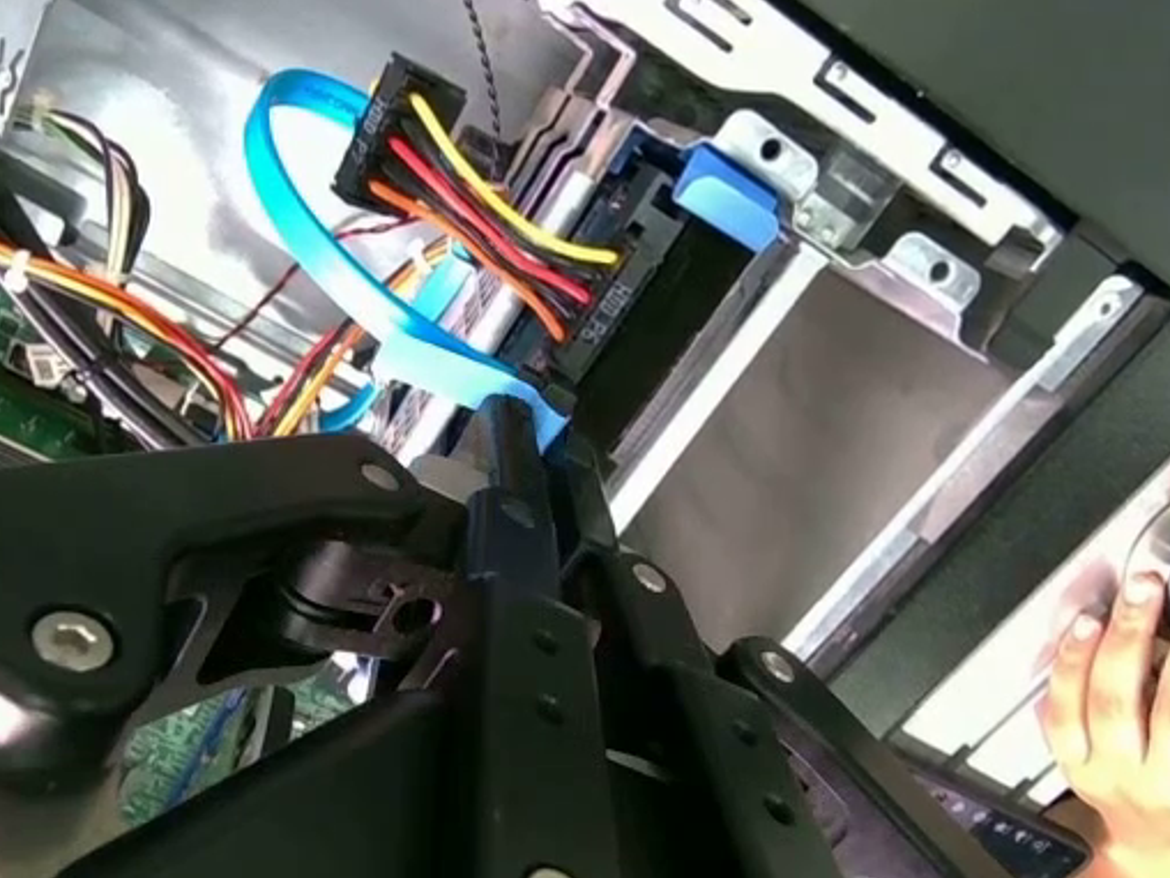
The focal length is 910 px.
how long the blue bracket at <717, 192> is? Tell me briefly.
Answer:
I'd put the blue bracket at <717, 192> at 0.7 inches.
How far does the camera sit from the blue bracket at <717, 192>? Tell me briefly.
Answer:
Roughly 5.4 inches from the viewpoint.
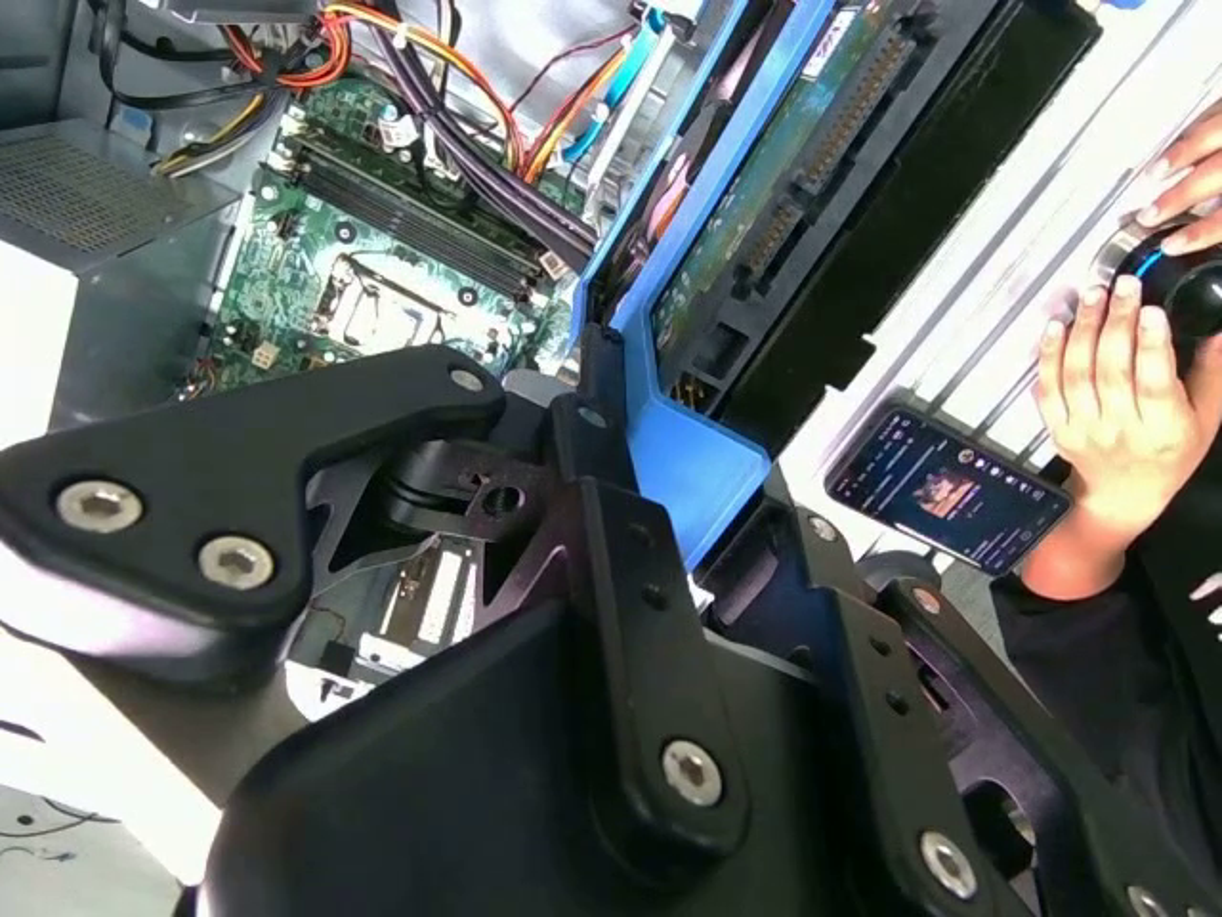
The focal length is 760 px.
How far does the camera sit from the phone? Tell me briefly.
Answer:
Roughly 19.8 inches from the viewpoint.
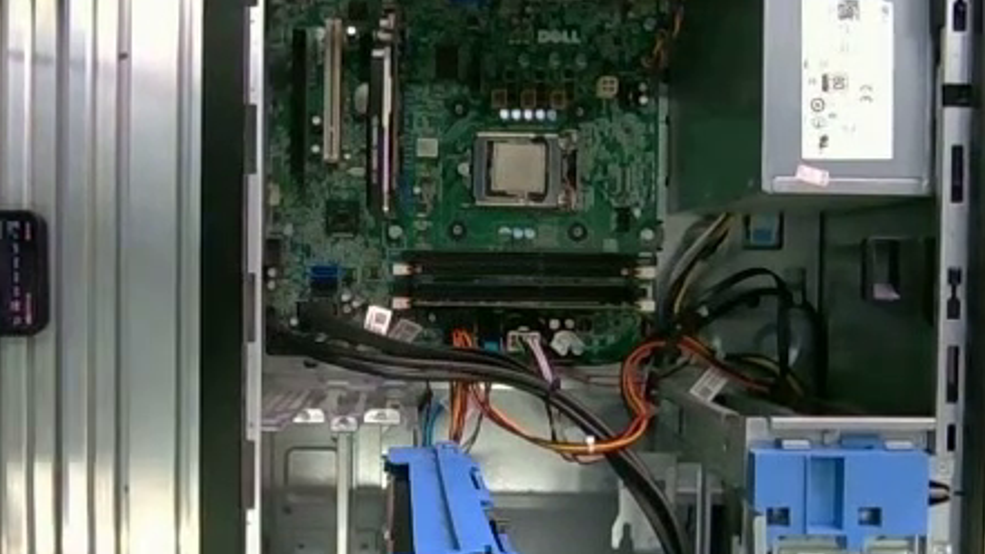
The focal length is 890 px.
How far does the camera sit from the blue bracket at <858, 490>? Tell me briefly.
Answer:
Roughly 15.7 inches from the viewpoint.
